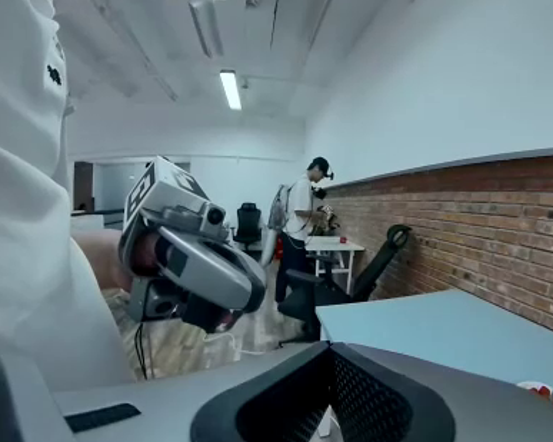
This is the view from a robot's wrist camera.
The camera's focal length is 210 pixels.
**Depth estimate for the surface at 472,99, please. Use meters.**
Estimated at 0.653 m.

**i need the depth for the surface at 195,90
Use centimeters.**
Depth: 406.5 cm.

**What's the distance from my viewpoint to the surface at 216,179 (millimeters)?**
I'd estimate 4667 mm.

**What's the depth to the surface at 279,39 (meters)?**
That's 2.251 m.

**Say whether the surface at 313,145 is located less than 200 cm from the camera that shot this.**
No

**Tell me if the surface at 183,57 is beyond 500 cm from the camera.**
No

